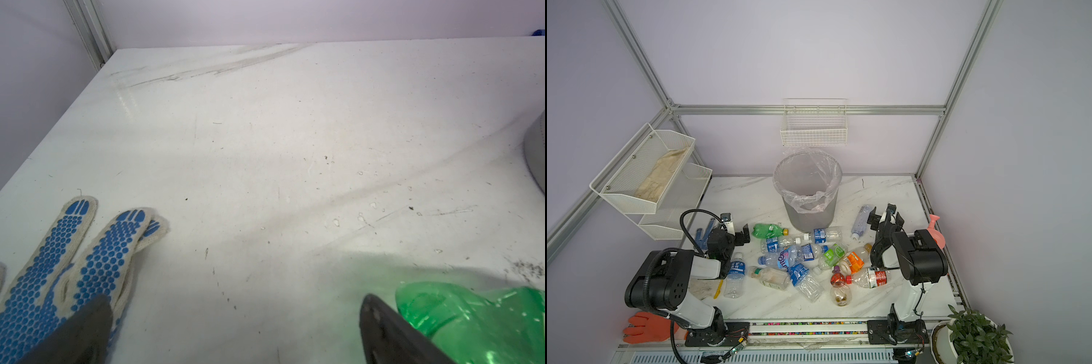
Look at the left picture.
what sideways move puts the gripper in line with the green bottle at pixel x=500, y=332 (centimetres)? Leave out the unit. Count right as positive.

11.2

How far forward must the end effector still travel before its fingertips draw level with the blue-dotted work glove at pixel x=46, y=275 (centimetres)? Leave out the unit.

5.8

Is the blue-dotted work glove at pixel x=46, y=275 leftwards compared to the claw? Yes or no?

yes

